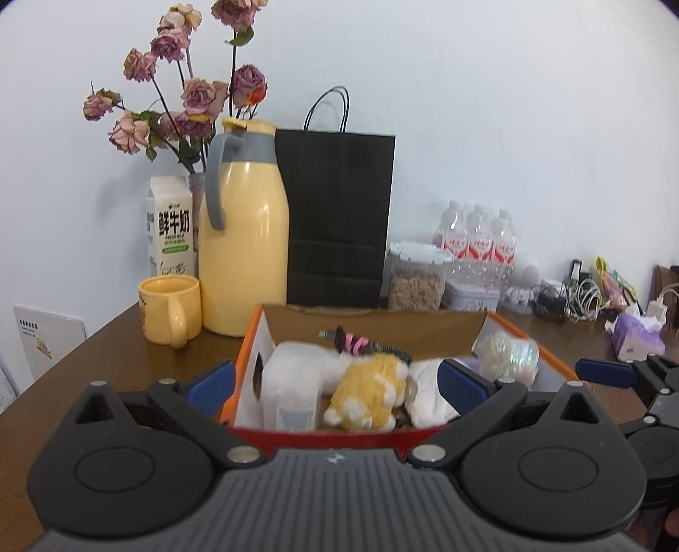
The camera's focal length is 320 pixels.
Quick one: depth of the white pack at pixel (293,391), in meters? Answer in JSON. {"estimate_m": 0.22}
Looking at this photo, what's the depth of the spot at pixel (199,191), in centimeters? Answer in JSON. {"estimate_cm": 50}
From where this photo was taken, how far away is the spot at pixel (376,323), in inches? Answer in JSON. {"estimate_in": 16}
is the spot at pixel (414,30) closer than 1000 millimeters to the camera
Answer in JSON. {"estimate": true}
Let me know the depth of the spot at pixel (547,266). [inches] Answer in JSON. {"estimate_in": 27}
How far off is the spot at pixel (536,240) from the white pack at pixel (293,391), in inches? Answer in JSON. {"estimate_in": 29}
